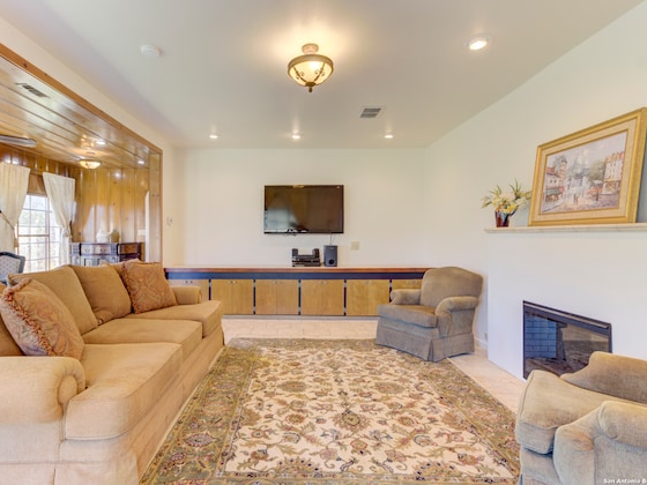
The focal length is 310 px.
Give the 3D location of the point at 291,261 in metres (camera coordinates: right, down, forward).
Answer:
(-0.51, 0.31, 5.16)

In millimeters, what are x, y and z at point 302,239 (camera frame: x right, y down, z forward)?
(-346, -47, 5234)

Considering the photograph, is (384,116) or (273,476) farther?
(384,116)

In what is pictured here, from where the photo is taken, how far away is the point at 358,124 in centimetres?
403

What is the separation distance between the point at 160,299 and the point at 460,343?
10.1 feet

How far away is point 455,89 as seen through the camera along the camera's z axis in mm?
3046

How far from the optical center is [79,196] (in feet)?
20.7

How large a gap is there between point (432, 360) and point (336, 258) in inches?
92.5

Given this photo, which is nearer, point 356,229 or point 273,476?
point 273,476

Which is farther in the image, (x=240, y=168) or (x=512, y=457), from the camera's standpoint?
(x=240, y=168)

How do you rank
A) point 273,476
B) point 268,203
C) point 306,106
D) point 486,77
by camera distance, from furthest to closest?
point 268,203 → point 306,106 → point 486,77 → point 273,476

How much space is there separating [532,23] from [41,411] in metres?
3.47

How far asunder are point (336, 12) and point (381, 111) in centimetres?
169

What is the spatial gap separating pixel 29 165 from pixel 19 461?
19.3 feet

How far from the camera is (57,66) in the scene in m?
2.67

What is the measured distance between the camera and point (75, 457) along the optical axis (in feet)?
4.65

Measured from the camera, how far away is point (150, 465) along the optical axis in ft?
5.60

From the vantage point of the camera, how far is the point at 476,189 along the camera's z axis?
373cm

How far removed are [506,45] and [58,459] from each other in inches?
144

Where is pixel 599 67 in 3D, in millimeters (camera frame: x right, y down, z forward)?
(1992, -1263, 2216)

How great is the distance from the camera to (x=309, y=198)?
509cm

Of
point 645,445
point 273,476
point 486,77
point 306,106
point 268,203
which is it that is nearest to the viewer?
point 645,445

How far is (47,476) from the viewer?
1.42 metres
